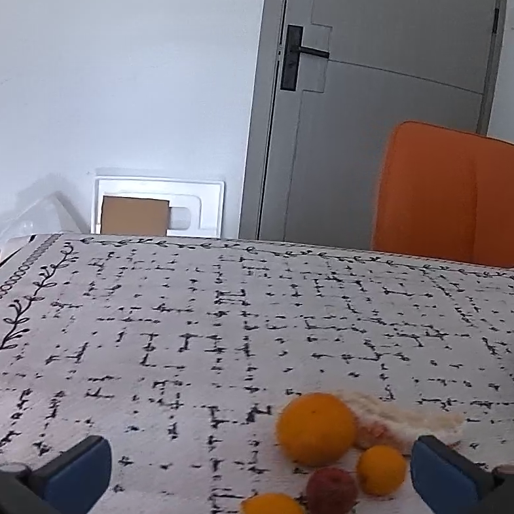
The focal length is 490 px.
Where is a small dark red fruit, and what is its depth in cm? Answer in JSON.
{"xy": [332, 492], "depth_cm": 20.7}
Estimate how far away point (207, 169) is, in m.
1.65
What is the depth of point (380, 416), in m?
0.26
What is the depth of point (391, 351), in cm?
34.4
